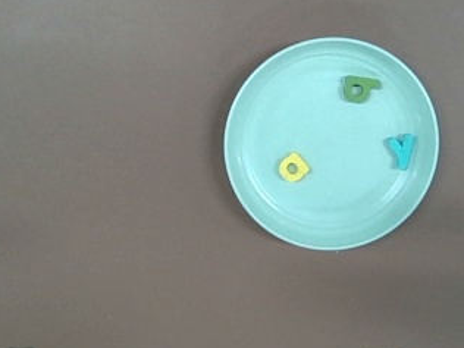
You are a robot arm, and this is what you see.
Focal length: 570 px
Quick check: width of the green plate located at x=265, y=179 in inches? Format: JSON
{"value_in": 8}

